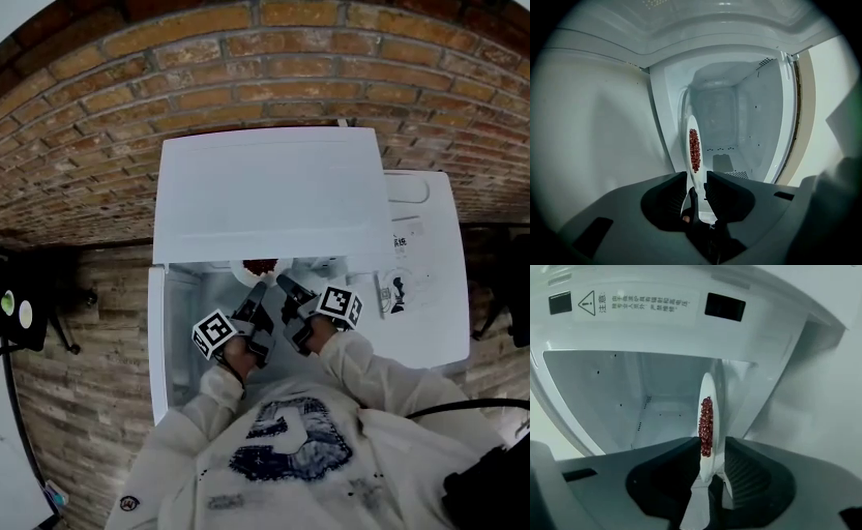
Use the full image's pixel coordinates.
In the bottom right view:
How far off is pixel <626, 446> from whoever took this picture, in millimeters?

About 257 millimeters.

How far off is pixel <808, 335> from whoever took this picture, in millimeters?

About 66 millimeters.

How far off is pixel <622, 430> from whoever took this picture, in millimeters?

About 250 millimeters.

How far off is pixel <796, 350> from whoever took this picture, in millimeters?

About 82 millimeters.

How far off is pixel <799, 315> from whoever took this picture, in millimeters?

About 50 millimeters.

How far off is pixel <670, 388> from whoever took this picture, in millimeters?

About 390 millimeters.

